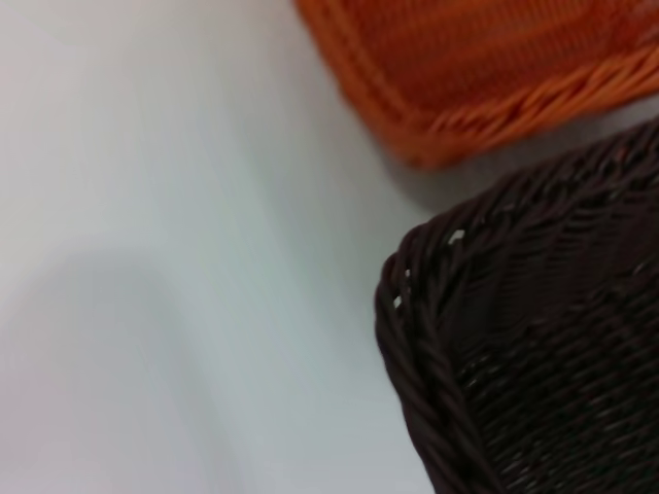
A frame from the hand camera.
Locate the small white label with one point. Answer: Can't see any small white label.
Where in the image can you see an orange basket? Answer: <462, 81>
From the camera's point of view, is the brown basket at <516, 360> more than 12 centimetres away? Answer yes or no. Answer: Yes.
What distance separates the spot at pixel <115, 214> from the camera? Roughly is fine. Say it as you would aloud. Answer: Twenty-nine centimetres.
